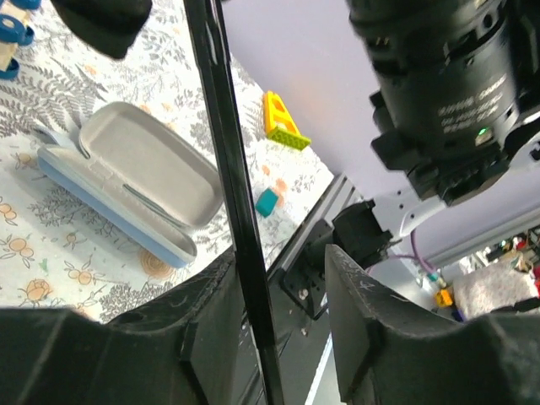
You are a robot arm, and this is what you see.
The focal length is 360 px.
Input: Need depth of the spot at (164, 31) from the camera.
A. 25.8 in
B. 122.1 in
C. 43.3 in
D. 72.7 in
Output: A
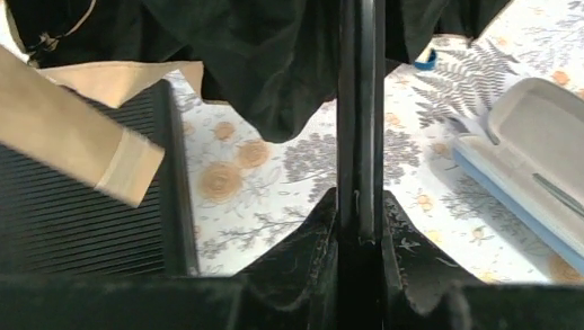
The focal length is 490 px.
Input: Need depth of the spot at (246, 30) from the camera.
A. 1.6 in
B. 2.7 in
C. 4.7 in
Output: C
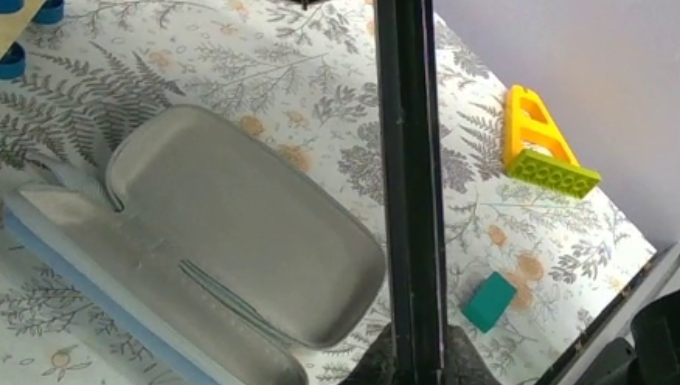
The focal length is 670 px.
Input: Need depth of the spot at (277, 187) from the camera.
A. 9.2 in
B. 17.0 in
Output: B
